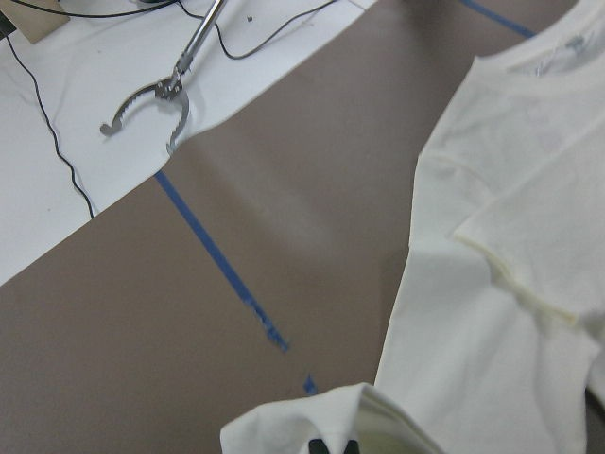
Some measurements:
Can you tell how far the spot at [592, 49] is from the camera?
44.3 cm
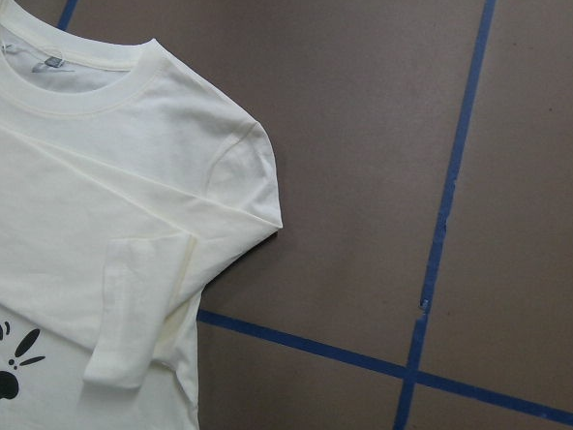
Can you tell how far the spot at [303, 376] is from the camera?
37.3 cm
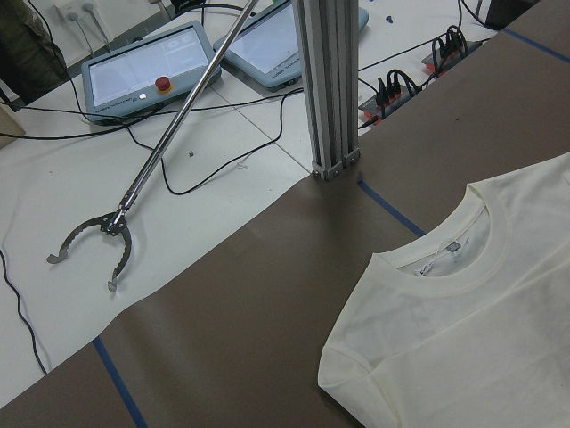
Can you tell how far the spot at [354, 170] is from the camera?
59.7 cm
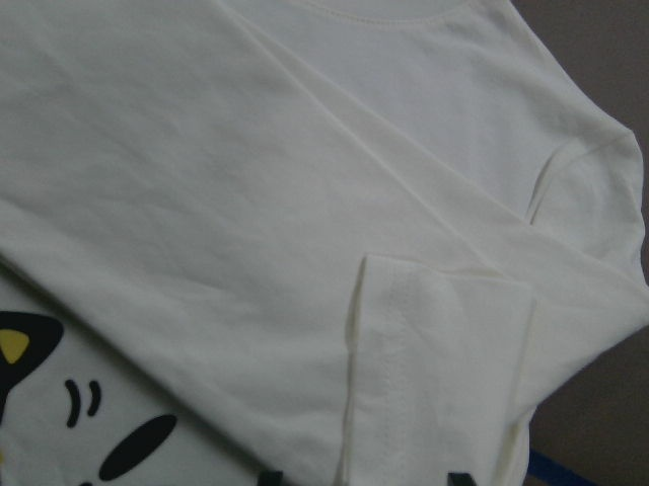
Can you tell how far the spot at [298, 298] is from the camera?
18.5 cm
